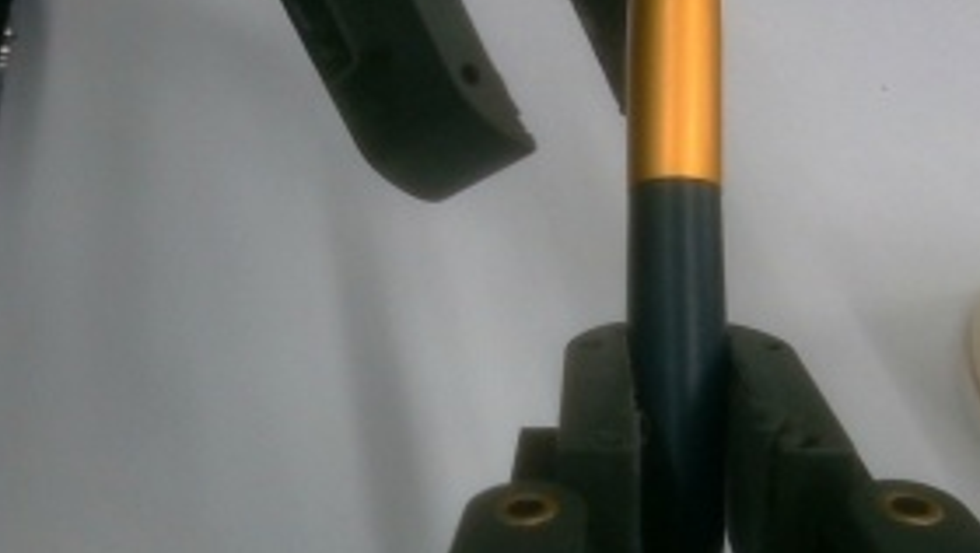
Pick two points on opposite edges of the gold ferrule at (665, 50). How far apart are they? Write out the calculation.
Actual size ≈ 1.1 cm
Edges: (631, 50), (719, 50)
Size in pixels = 719 - 631 = 88 px
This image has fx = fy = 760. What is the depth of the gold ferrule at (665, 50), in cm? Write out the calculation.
Distance = focal length * actual size / size in pixels = 760 * 1.1 / 88 = 9.5 cm
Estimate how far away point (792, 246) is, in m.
0.272
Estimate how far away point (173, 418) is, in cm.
19.1
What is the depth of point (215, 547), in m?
0.176
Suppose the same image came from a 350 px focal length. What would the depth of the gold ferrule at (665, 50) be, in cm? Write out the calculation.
Distance = focal length * actual size / size in pixels = 350 * 1.1 / 88 = 4.4 cm
